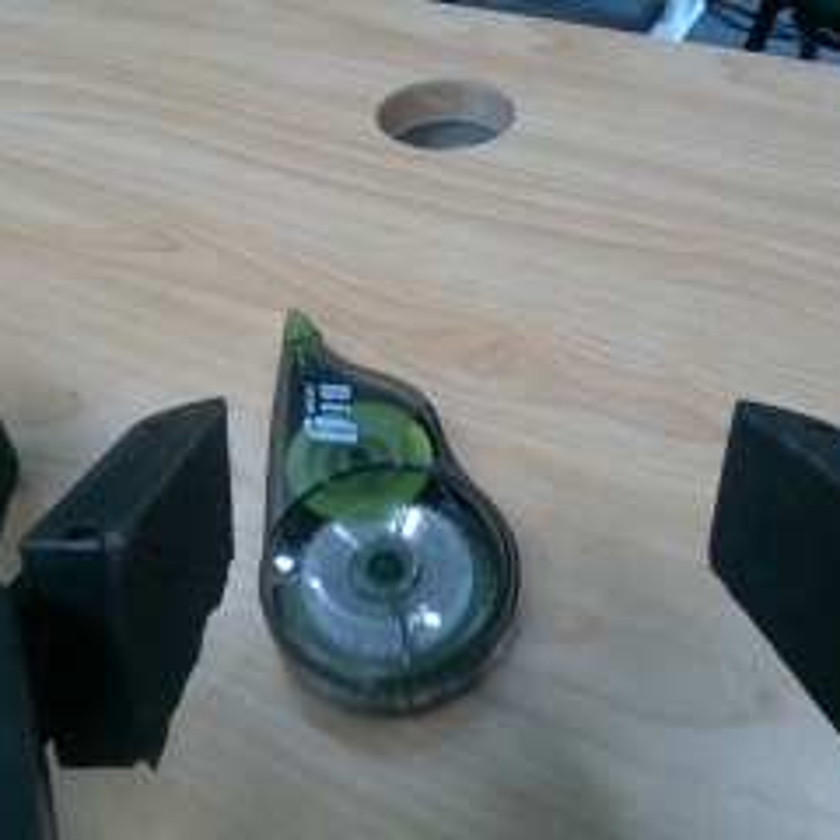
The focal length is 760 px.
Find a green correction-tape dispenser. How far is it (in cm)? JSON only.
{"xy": [390, 551], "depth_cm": 14.5}
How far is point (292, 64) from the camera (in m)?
0.30
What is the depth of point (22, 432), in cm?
18.9
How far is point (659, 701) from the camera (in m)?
0.14
